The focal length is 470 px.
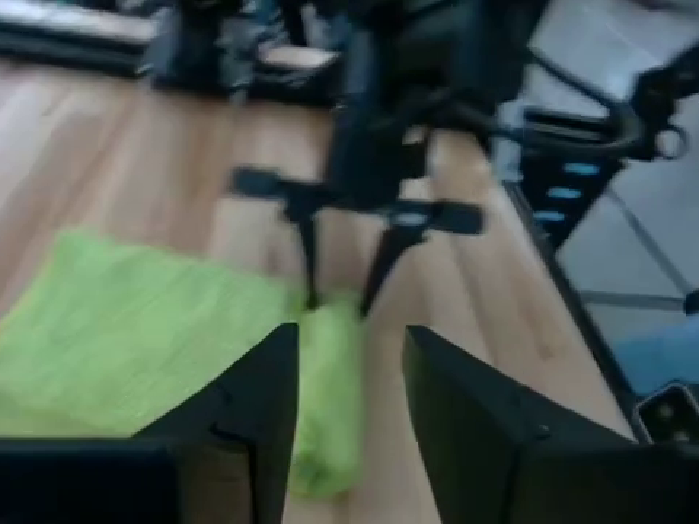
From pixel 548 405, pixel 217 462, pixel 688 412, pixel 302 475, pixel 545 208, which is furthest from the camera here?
pixel 545 208

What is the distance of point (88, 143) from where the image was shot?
0.414 m

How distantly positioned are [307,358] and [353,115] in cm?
15.9

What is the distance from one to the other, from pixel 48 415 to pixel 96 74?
40.1cm

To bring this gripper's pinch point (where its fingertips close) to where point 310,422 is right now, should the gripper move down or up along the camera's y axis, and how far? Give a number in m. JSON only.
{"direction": "down", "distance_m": 0.077}

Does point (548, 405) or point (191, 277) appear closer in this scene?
point (548, 405)

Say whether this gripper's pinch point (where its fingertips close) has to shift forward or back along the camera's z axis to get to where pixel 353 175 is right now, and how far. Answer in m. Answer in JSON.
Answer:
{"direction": "forward", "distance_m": 0.183}

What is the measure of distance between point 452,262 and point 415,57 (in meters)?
0.203

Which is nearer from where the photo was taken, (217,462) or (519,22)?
(217,462)

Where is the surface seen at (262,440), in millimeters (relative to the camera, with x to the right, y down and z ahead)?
(-11, 23, 61)

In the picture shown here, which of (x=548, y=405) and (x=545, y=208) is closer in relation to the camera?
(x=548, y=405)

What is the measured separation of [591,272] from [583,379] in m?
1.376

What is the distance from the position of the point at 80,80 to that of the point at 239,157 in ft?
0.674

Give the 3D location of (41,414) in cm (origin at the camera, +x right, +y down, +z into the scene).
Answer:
(-17.0, 8.4, 24.6)

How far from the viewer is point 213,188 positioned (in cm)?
41.3

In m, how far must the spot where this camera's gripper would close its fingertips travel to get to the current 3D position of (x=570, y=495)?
0.062

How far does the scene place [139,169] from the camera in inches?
15.99

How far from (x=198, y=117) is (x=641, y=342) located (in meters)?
0.469

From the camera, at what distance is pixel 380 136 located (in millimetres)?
284

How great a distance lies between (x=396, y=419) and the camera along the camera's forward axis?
0.988 ft

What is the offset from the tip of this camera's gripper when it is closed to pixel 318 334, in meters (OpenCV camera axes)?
(-0.025, 0.031, 0.223)

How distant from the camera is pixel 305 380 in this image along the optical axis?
0.999ft

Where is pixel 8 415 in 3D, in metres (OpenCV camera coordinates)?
(-0.186, 0.084, 0.241)

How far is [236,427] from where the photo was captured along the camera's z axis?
0.194 ft

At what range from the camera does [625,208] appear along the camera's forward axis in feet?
6.335

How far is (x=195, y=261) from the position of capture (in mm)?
350

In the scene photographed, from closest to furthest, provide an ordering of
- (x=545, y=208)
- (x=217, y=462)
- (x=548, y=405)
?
(x=217, y=462), (x=548, y=405), (x=545, y=208)
